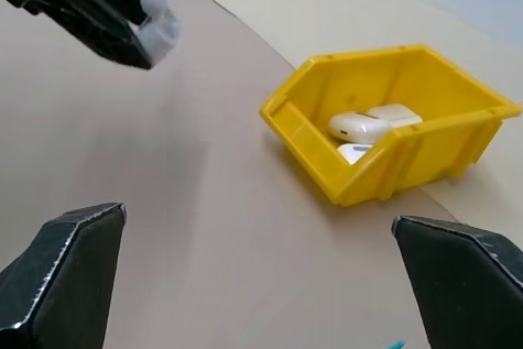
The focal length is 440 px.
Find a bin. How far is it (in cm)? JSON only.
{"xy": [413, 155], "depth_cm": 31.6}
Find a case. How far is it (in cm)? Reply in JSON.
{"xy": [161, 22], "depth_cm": 28.2}
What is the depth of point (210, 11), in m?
0.604
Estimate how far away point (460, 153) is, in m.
0.359
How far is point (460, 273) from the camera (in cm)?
7.6
